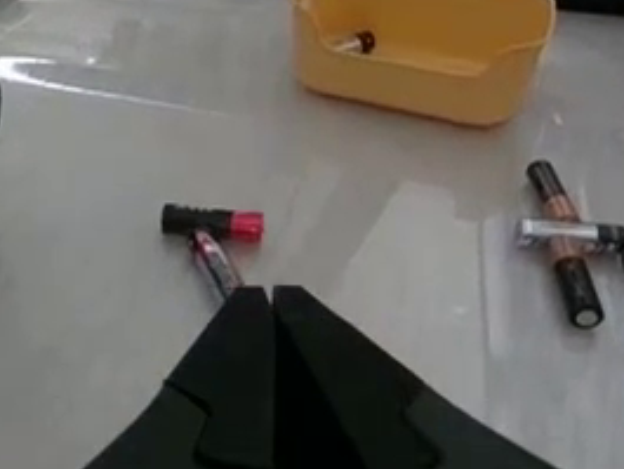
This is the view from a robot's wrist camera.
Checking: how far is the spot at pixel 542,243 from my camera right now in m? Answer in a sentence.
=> Relative to the camera, the spot at pixel 542,243 sits at a depth of 0.392 metres.
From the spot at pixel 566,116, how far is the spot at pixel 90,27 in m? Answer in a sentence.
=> The spot at pixel 90,27 lies at a distance from the spot at pixel 566,116 of about 0.333 metres.
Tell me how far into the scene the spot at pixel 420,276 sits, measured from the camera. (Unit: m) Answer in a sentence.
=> Relative to the camera, the spot at pixel 420,276 sits at a depth of 0.365 metres.
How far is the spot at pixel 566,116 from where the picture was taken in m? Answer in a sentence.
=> In this image, the depth of the spot at pixel 566,116 is roughly 0.501 metres.
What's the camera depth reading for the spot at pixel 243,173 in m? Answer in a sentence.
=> The range from the camera to the spot at pixel 243,173 is 0.416 metres.
